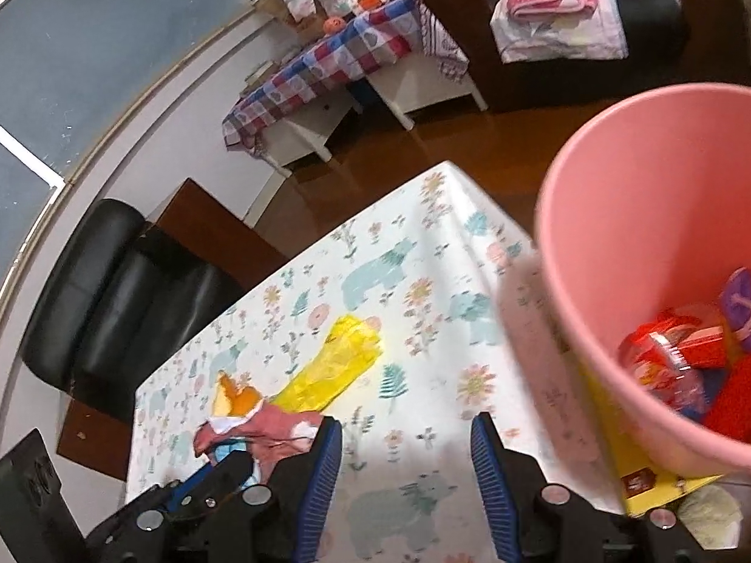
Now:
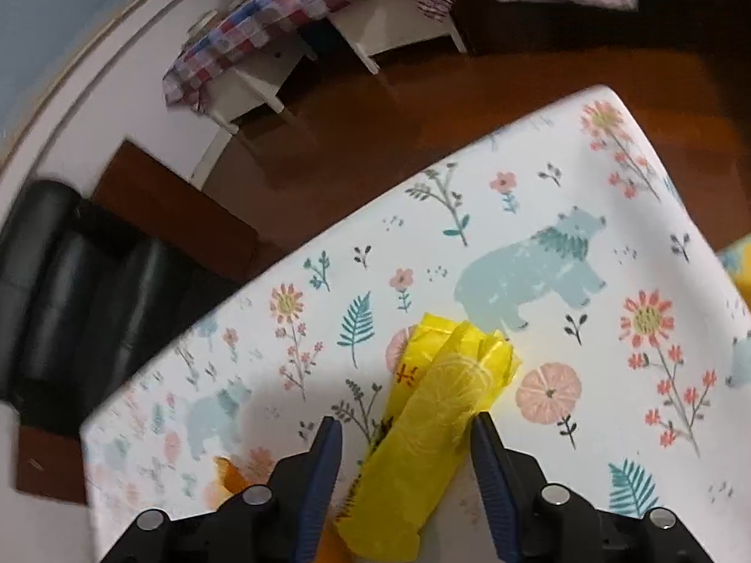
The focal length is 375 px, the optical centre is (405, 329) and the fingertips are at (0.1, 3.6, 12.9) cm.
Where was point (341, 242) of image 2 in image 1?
[299, 263]
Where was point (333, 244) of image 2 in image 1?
[296, 264]
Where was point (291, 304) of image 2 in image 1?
[274, 296]
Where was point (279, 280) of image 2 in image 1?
[269, 284]
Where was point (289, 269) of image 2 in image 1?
[275, 278]
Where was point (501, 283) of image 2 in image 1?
[361, 280]
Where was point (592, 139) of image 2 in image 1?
[423, 197]
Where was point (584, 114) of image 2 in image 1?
[424, 182]
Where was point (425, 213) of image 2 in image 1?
[337, 247]
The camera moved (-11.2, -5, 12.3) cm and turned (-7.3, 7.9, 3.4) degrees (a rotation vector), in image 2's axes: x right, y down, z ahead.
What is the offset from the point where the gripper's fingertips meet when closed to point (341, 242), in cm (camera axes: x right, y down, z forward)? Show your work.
Match in image 1: (299, 263)
Lens distortion: small
Without the rotation = (299, 263) rotated by (7.3, -7.9, -3.4) degrees = (230, 216)
Disparity in x = 230 - 341 = -111 px
Pixels from centre = 230 - 405 = -175 px
Depth = (focal length * move right - pixels from centre * move ahead) / disparity = (375 * (-11.2) - (-175) * 12.3) / (-111) = (-4200 - (-2152.5)) / (-111) = -2047.5 / (-111) = 18.4 cm
Right of the camera = (x - centre x) * depth / focal length = (341 - 405) * 18.4 / 375 = -3.1 cm
Down from the camera = (y - centre y) * depth / focal length = (242 - 329) * 18.4 / 375 = -4.3 cm
From the fingertips = (right, down, depth) - fingertips = (-3.1, -4.3, 18.4) - (0.1, 3.6, 12.9) = (-3.2, -7.9, 5.5) cm
Between the fingers? no
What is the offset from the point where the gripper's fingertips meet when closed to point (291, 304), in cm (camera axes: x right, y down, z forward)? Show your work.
Match in image 1: (274, 296)
Lens distortion: too large to triangulate
Depth by eye ~ 18.6 cm
Right of the camera ~ -5.8 cm
Down from the camera ~ -1.2 cm
From the fingertips = (right, down, depth) - fingertips = (-5.8, -1.2, 18.6) - (0.1, 3.6, 12.9) = (-5.9, -4.8, 5.7) cm
Between the fingers? no
